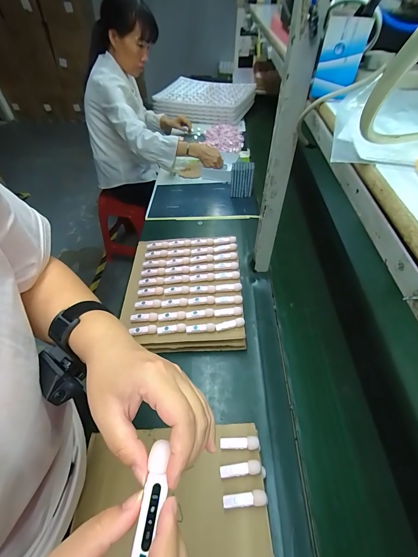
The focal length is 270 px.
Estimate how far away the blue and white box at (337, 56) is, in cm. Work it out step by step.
Endpoints: (338, 15), (315, 99)
Real size ~ 11.7 cm
Size in the image = sqrt((338 - 315)**2 + (99 - 15)**2) = 87 px
Distance = focal length * real size / size in the image = 270 * 11.7 / 87 = 36.3 cm
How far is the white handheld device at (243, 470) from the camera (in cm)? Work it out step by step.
Endpoints: (219, 471), (262, 466)
Real size ~ 6.9 cm
Size in the image = sqrt((262 - 219)**2 + (471 - 466)**2) = 43 px
Distance = focal length * real size / size in the image = 270 * 6.9 / 43 = 43.3 cm
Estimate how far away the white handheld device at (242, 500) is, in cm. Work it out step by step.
Endpoints: (222, 501), (267, 497)
Real size ~ 6.9 cm
Size in the image = sqrt((267 - 222)**2 + (501 - 497)**2) = 45 px
Distance = focal length * real size / size in the image = 270 * 6.9 / 45 = 41.4 cm
